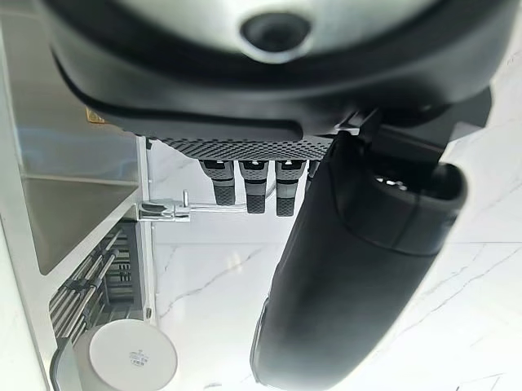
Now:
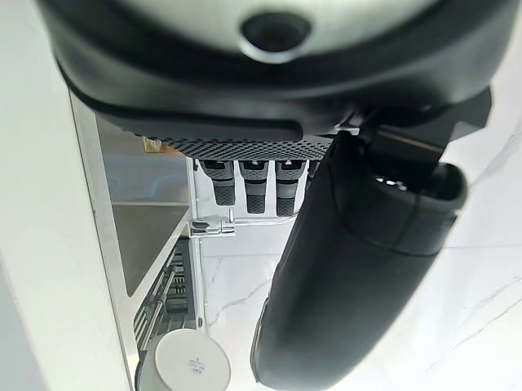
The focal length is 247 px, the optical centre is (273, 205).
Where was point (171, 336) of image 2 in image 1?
[111, 327]
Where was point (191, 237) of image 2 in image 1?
[139, 220]
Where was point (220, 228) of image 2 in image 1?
[173, 212]
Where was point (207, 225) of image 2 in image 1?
[163, 208]
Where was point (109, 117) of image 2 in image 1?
on the gripper
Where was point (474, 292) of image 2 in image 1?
hidden
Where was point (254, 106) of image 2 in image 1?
on the gripper
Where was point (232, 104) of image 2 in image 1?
on the gripper
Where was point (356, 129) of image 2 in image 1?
on the gripper
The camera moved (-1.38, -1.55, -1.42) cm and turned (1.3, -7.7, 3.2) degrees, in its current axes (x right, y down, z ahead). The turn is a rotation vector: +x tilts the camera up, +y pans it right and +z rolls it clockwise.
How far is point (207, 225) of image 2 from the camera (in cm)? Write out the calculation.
In image 1: (163, 208)
Lens distortion: small
With the camera's turn undone = (163, 208) rotated by (-1.3, 7.7, -3.2) degrees = (201, 218)
Shift in y = 218 - 225 = -7 px, too small to triangulate
Depth by eye: about 61.2 cm
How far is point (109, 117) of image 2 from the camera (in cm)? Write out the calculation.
In image 1: it moves with the camera, so can't triangulate
Depth by eye: about 7.2 cm
